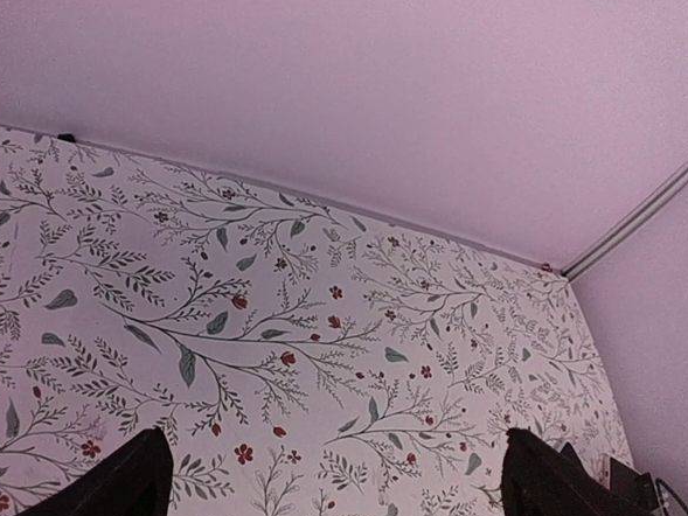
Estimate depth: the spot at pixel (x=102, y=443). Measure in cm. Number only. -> 24.7
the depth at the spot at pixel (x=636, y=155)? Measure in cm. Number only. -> 56.2
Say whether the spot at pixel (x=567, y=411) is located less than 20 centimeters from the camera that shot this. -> No
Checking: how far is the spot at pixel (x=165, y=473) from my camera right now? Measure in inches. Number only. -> 3.5
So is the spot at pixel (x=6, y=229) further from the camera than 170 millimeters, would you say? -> Yes
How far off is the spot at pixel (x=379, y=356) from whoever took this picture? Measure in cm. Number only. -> 43.2
